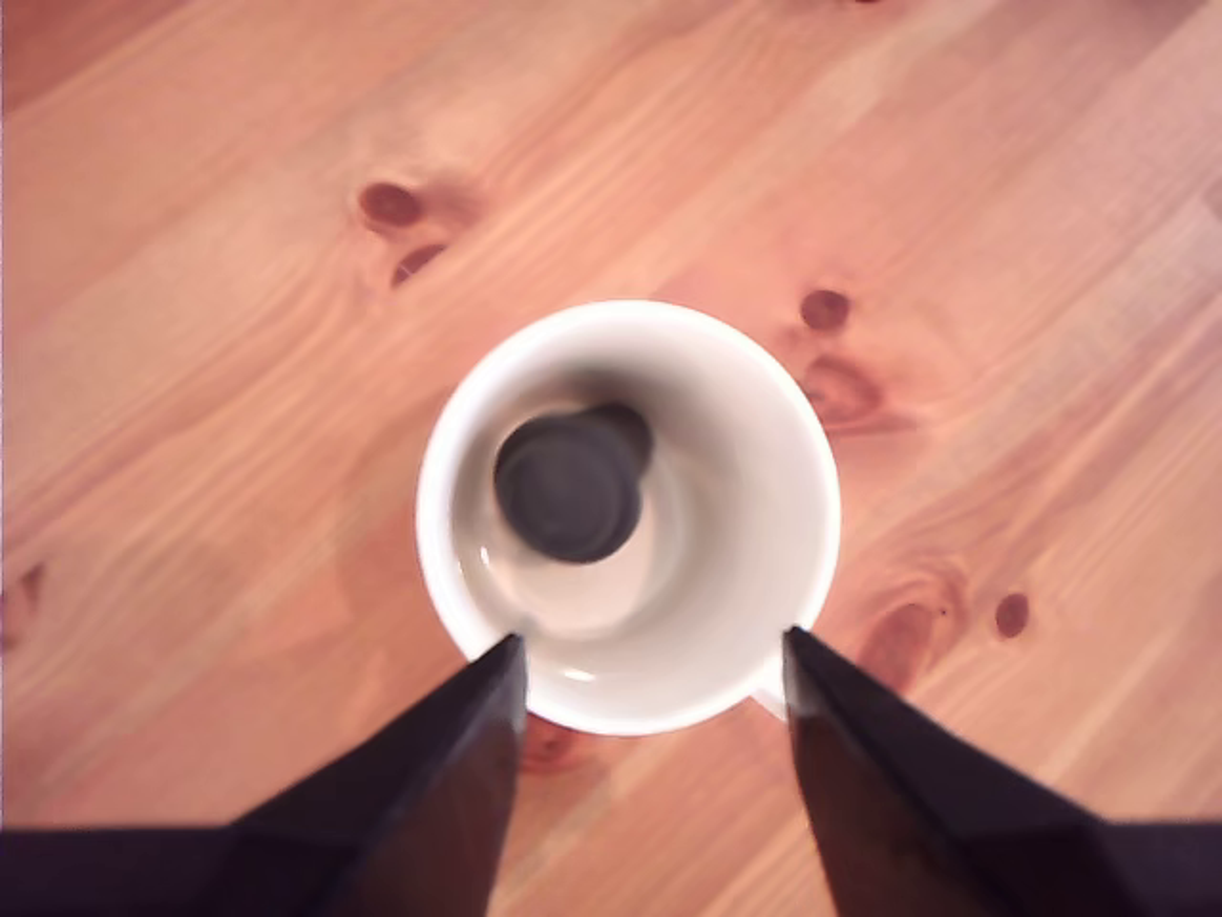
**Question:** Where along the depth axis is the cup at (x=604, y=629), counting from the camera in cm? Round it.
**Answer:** The cup at (x=604, y=629) sits about 25 cm away.

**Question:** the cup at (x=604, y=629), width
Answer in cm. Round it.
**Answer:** Probably around 9 cm.

